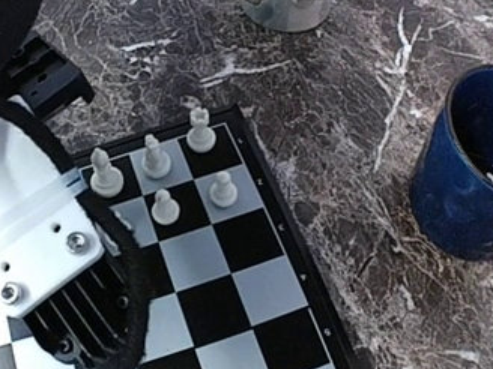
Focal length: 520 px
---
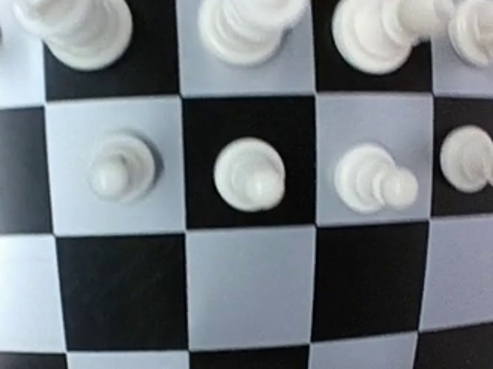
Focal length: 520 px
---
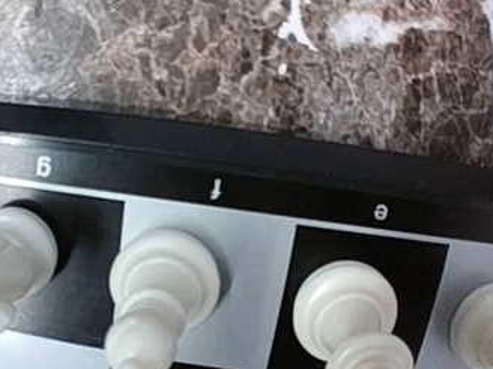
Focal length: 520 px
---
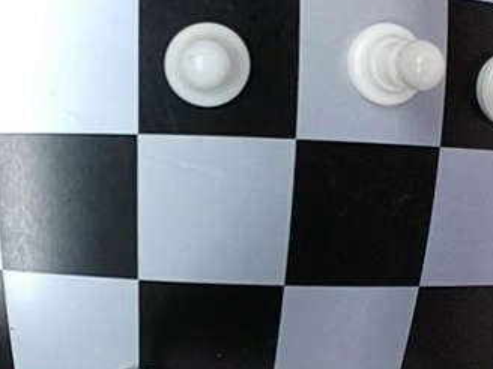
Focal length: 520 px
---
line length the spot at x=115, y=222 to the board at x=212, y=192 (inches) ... 0.8
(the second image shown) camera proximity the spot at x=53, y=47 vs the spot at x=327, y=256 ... spot at x=53, y=47
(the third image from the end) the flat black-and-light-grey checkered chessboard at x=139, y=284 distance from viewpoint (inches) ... 4.8
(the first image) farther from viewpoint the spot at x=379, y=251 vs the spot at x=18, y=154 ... spot at x=379, y=251
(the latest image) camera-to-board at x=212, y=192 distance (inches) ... 4.1
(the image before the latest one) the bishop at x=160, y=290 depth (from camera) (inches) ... 3.1
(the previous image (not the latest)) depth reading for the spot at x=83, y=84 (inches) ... 4.1
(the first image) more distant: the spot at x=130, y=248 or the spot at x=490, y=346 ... spot at x=490, y=346
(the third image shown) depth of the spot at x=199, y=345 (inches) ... 3.8
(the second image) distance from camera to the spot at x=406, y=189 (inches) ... 4.0
